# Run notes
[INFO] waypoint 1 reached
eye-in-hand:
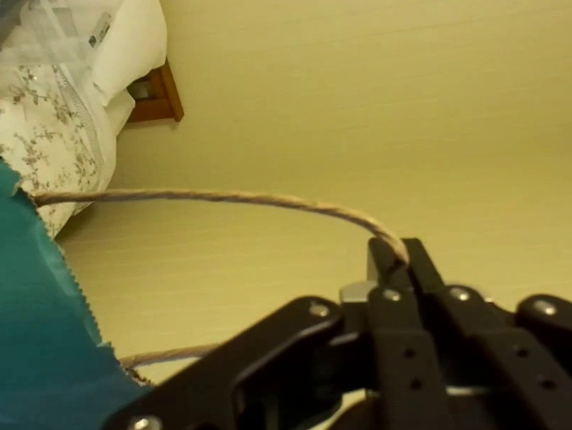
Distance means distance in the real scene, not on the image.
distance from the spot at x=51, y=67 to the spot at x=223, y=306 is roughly 2.4 ft
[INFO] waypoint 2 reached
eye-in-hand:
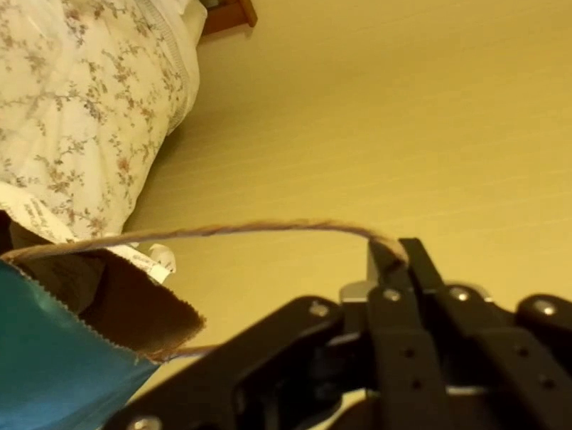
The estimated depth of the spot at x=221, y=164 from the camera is 5.0 ft.
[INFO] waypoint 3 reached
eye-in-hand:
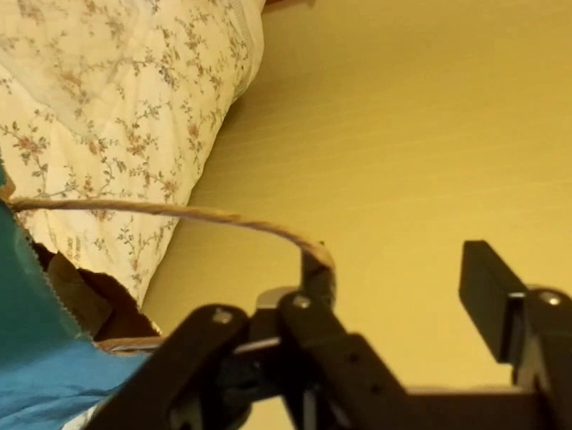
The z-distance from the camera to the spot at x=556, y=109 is 3.8 ft.
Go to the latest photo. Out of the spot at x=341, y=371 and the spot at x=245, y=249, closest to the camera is the spot at x=341, y=371.
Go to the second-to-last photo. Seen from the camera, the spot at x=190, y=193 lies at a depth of 4.8 ft.
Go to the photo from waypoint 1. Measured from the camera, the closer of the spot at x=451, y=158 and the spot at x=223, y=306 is the spot at x=223, y=306.
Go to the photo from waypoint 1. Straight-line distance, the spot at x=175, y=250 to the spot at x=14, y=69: 2.0 ft.
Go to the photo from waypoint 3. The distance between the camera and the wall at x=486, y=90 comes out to 4.3 ft.
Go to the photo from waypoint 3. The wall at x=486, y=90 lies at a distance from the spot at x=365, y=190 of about 1.4 ft.
